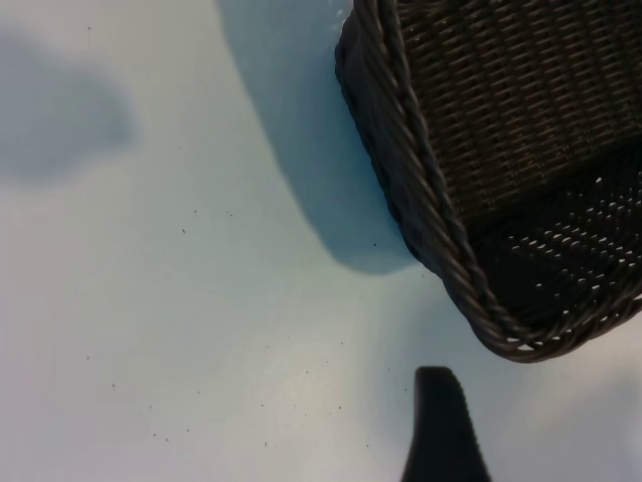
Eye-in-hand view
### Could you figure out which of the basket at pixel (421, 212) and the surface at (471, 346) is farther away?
surface at (471, 346)

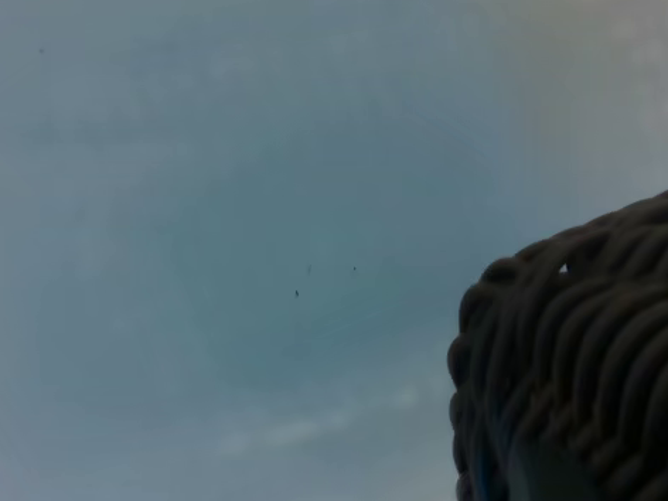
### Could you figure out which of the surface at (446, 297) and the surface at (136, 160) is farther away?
surface at (446, 297)

